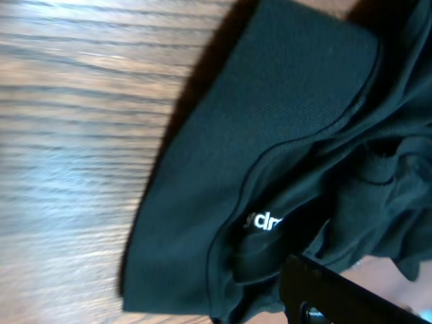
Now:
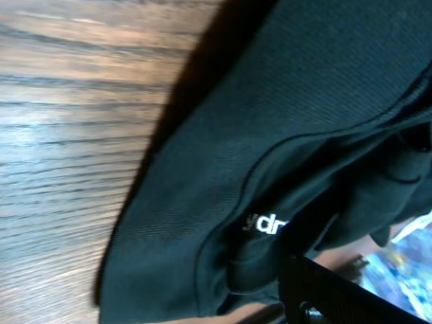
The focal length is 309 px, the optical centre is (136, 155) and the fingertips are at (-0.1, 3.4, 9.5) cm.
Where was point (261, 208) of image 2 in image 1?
[258, 207]
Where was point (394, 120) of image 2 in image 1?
[346, 127]
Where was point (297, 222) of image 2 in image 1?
[291, 221]
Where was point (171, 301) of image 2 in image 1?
[185, 294]
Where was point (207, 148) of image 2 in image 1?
[205, 152]
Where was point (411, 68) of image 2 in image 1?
[348, 87]
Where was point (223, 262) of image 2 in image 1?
[231, 263]
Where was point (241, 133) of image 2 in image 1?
[230, 138]
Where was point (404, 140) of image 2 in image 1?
[368, 148]
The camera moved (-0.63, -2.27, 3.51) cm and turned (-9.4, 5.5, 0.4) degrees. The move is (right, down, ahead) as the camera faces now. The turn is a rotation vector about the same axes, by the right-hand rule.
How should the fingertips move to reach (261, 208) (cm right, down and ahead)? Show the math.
Same point in image 1: (258, 207)
Lens distortion: small
With the camera's turn undone = (258, 207) rotated by (9.4, -5.5, -0.4) degrees = (224, 154)
Shift in y = 154 - 208 = -54 px
Pixels from centre = 154 - 155 = -1 px
Depth = (focal length * move down - pixels from centre * move ahead) / shift = (309 * (-2.27) - (-1) * 3.51) / (-54) = (-701.43 - (-3.51)) / (-54) = -697.92 / (-54) = 12.9 cm
Right of the camera = (x - centre x) * depth / focal length = (261 - 136) * 12.9 / 309 = 5.2 cm
Down from the camera = (y - centre y) * depth / focal length = (208 - 155) * 12.9 / 309 = 2.2 cm
Offset = (right, down, depth) - fingertips = (5.2, 2.2, 12.9) - (-0.1, 3.4, 9.5) = (5.3, -1.2, 3.4) cm
Between the fingers? no
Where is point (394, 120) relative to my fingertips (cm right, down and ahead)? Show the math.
Same point in image 1: (346, 127)
Lens distortion: small
With the camera's turn undone = (346, 127) rotated by (9.4, -5.5, -0.4) degrees = (310, 76)
Shift in x = 310 - 394 = -84 px
Pixels from centre = 310 - 136 = 174 px
Depth = (focal length * move right - pixels from centre * move ahead) / shift = (309 * (-0.63) - 174 * 3.51) / (-84) = (-194.67 - 610.74) / (-84) = -805.41 / (-84) = 9.6 cm
Right of the camera ≈ 8.2 cm
Down from the camera ≈ -1.1 cm
Offset = (right, down, depth) - fingertips = (8.2, -1.1, 9.6) - (-0.1, 3.4, 9.5) = (8.3, -4.5, 0.1) cm
Between the fingers? no
